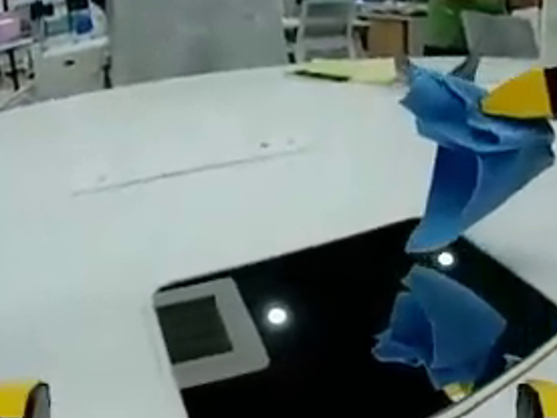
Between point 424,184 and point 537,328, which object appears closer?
point 537,328

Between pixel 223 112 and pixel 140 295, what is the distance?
448 mm

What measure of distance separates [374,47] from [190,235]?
415.8 centimetres

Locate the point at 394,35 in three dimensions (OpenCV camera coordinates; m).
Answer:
(1.152, -1.708, 3.860)

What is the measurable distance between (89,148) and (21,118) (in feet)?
1.259

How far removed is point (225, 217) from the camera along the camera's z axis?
366mm

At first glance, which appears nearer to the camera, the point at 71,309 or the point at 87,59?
the point at 71,309

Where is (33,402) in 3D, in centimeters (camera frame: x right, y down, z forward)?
(-5.9, 4.8, 8.4)

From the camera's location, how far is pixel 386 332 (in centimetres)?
23.2

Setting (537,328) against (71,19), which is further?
(71,19)

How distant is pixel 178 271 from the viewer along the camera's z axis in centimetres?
29.8

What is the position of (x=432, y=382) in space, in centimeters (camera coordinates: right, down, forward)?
(7.9, 8.9, 19.6)

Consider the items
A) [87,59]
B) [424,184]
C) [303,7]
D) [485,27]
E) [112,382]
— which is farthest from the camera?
[303,7]

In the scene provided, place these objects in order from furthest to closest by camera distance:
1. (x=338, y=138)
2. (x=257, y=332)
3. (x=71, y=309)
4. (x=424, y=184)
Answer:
1. (x=338, y=138)
2. (x=424, y=184)
3. (x=71, y=309)
4. (x=257, y=332)

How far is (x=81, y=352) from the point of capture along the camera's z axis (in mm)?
227

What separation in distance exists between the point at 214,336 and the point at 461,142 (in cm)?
17.9

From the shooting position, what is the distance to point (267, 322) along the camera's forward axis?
246 millimetres

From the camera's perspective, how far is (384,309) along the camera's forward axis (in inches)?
9.77

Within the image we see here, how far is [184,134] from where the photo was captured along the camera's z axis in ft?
1.898

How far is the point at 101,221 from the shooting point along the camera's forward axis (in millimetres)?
368

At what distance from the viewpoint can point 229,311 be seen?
0.832 feet

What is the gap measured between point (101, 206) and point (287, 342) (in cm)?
25.5

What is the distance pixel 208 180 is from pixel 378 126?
0.267m
